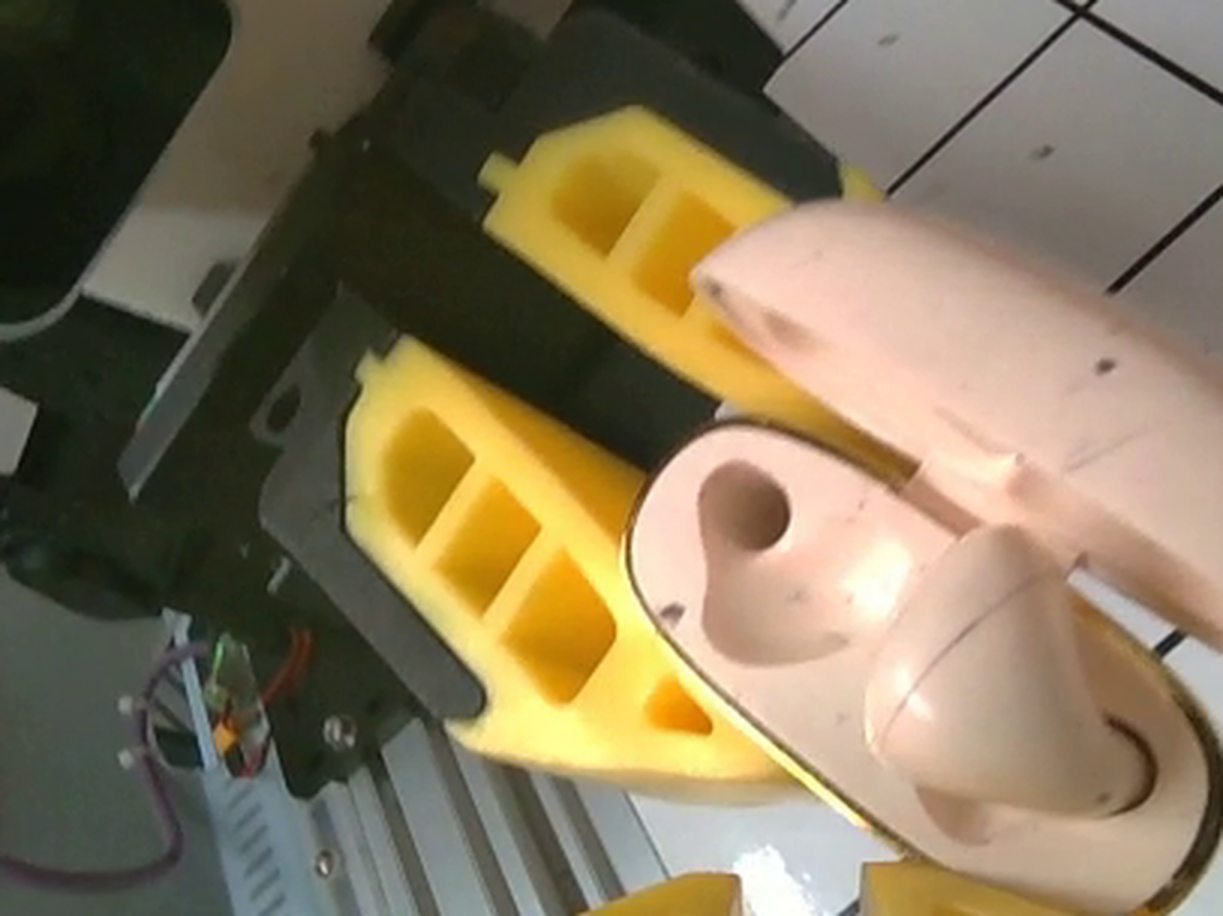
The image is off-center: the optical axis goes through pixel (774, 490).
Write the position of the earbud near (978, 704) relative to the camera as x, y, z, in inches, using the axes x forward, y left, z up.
(3.1, -0.5, -0.6)
